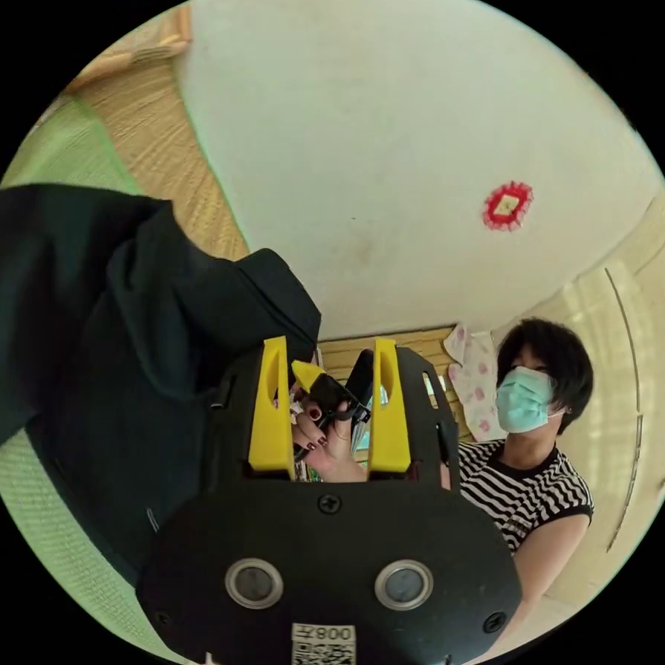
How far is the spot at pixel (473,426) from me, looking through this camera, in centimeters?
170.4 centimeters.
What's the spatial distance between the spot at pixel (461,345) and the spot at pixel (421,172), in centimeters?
195.5 centimeters.
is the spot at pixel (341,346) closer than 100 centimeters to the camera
No.
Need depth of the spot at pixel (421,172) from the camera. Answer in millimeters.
560 millimeters.
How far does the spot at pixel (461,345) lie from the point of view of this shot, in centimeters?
202.9 centimeters.
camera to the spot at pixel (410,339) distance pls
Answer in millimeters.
2062 millimeters.
